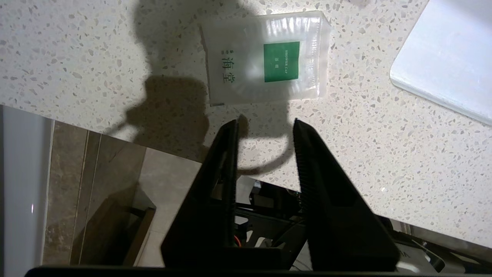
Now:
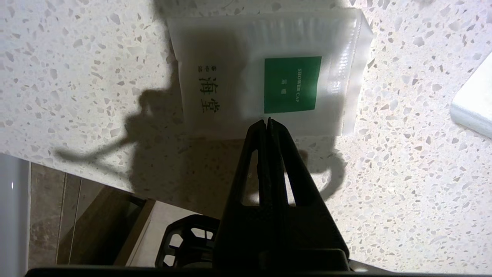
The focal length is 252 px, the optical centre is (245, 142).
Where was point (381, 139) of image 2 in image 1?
[346, 100]
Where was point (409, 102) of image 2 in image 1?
[362, 72]
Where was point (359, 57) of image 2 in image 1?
[324, 42]
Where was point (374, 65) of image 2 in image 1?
[335, 47]
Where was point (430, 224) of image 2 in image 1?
[390, 167]
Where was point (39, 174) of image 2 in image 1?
[57, 176]
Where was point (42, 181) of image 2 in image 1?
[60, 183]
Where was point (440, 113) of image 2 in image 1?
[383, 79]
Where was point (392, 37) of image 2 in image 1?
[344, 28]
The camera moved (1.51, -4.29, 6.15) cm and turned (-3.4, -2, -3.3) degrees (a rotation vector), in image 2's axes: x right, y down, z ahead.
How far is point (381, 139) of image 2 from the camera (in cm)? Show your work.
Match in image 1: (346, 100)
Lens distortion: small
Corrected for the turn = (346, 100) rotated by (3.4, 2, 3.3) degrees = (360, 90)
Disparity in y = 90 − 139 = -49 px
Pixels from centre = 90 − 142 = -52 px
Depth = (focal length × move down − pixels from centre × move ahead) / disparity = (252 × (-4.29) − (-52) × 6.15) / (-49) = (-1081.08 − (-319.8)) / (-49) = -761.28 / (-49) = 15.5 cm
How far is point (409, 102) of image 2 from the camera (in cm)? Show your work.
Match in image 1: (362, 72)
Lens distortion: small
Corrected for the turn = (362, 72) rotated by (3.4, 2, 3.3) degrees = (380, 62)
Disparity in y = 62 − 102 = -40 px
Pixels from centre = 62 − 142 = -80 px
Depth = (focal length × move down − pixels from centre × move ahead) / disparity = (252 × (-4.29) − (-80) × 6.15) / (-40) = (-1081.08 − (-492)) / (-40) = -589.08 / (-40) = 14.7 cm
